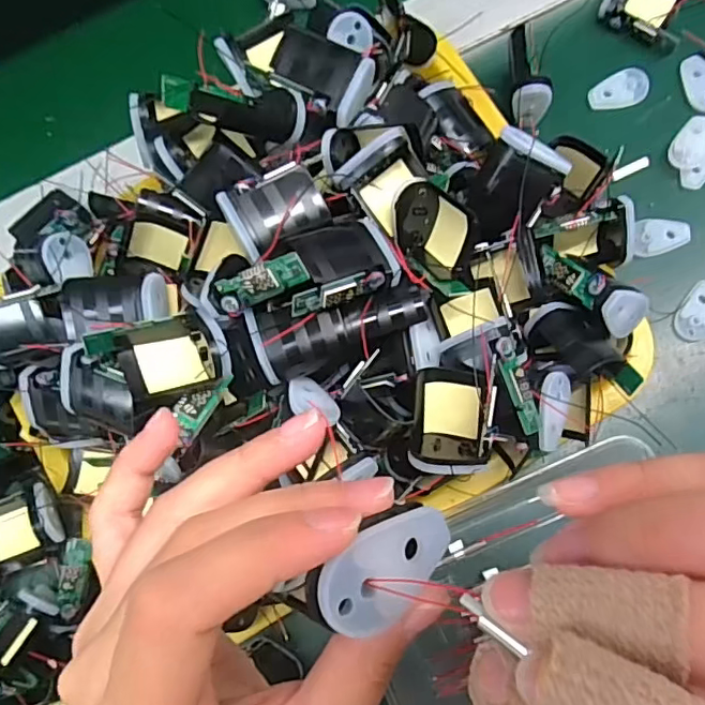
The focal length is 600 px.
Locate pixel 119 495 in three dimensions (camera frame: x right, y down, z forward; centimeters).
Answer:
(-6.4, 4.2, 16.8)

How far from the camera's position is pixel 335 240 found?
0.26 metres

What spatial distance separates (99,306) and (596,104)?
0.31 meters

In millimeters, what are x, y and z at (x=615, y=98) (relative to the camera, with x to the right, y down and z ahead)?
(163, -151, 373)

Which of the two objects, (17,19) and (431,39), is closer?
(431,39)

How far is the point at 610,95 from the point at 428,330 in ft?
0.70

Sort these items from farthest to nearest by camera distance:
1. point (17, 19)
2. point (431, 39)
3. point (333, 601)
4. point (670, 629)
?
point (17, 19) → point (431, 39) → point (333, 601) → point (670, 629)

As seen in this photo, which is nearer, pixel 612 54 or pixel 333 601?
pixel 333 601

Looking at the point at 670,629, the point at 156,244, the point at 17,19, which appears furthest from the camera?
the point at 17,19

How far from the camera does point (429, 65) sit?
36.8 cm

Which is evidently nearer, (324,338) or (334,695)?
(334,695)

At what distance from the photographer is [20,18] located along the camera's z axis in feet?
2.17

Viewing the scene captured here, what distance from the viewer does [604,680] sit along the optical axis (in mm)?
79

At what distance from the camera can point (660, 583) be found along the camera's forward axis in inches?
3.48

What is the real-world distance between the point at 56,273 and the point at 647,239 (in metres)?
0.33

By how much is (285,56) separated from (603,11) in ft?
0.70

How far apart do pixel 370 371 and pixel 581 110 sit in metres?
0.23

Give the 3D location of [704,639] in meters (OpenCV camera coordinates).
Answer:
(0.054, 0.044, 0.081)

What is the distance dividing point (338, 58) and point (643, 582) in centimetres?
26.5

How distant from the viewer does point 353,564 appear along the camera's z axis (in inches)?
4.86

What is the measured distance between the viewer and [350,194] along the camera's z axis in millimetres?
278

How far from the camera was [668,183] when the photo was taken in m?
0.36

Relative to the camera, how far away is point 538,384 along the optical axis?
0.26 meters
